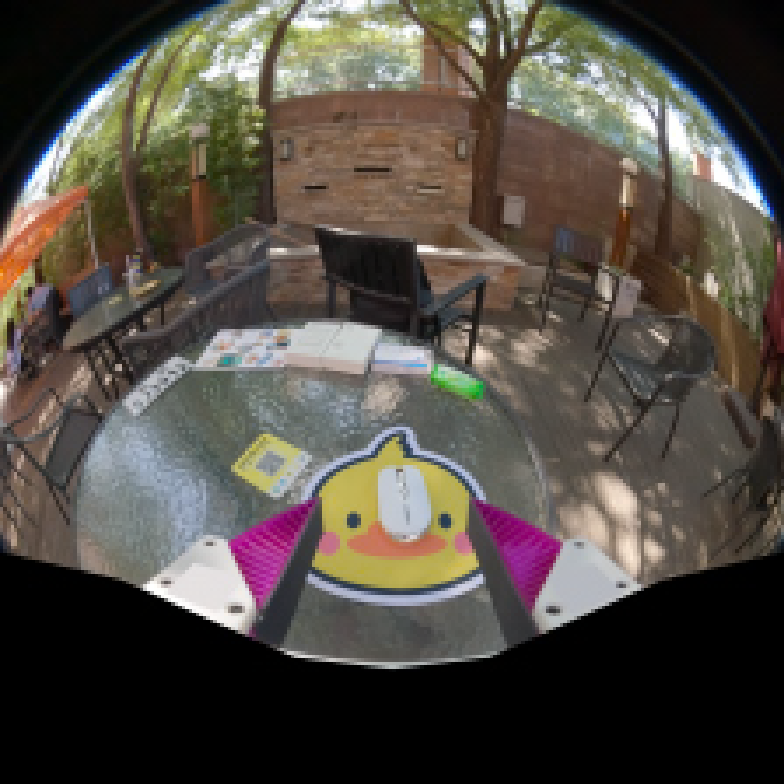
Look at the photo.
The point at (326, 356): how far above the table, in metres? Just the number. 0.025
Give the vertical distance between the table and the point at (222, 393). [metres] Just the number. 0.000
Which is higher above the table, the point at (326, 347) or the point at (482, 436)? point at (326, 347)
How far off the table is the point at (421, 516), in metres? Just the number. 0.027
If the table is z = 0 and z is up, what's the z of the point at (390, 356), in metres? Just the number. 0.016
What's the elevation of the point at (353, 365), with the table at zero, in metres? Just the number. 0.015
